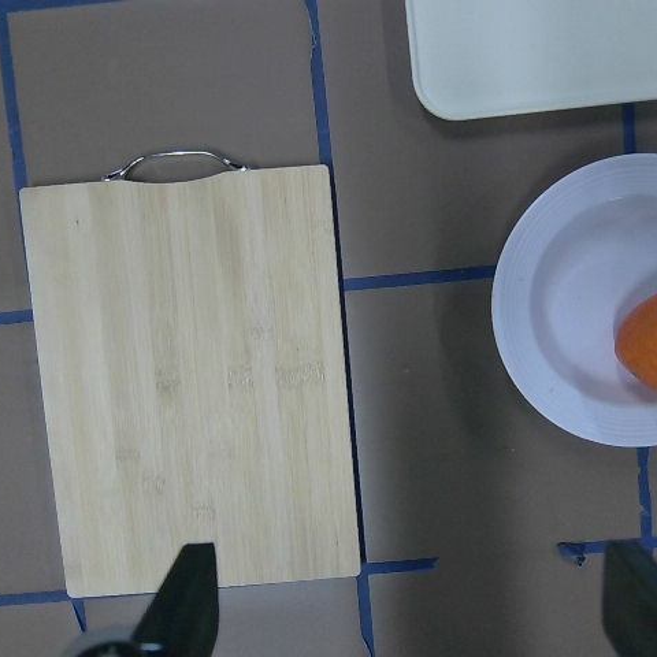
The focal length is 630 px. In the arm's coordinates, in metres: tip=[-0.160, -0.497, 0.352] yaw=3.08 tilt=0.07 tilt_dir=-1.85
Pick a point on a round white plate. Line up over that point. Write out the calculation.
Round white plate: at (633, 226)
Spot straight below the gripper: (368, 382)
Offset right in the image: about 0.209 m
Offset up in the image: about 0.119 m
Image right, in the arm's axes = (cos(yaw), sin(yaw)) = (cos(3.08), sin(3.08)) = (-0.998, 0.062)
Image up, in the arm's axes = (-sin(yaw), cos(yaw)) = (-0.062, -0.998)
Move = offset right * image right + offset up * image up = 0.209 * (-0.998, 0.062) + 0.119 * (-0.062, -0.998) = (-0.216, -0.106) m
Target = tip + move = (-0.160, -0.497) + (-0.216, -0.106) = (-0.376, -0.603) m
Distance to move = sqrt((-0.216)^2 + (-0.106)^2) = 0.241 m
Lined up to begin with (within 0.02 m)? 0.241 >= 0.02, so no
